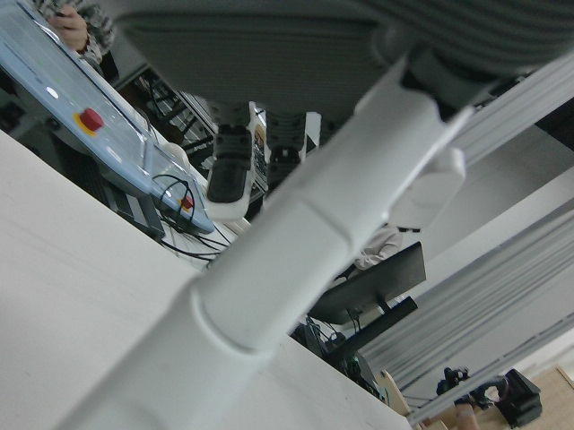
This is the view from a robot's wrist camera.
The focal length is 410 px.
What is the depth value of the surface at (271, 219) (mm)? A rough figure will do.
Approximately 74 millimetres.
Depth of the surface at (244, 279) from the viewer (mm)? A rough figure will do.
Approximately 70 millimetres.
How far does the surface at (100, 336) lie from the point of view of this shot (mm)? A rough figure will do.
Approximately 361 millimetres.
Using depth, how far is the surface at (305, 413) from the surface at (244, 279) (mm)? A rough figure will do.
Approximately 693 millimetres.
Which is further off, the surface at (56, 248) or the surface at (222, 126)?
The surface at (56, 248).
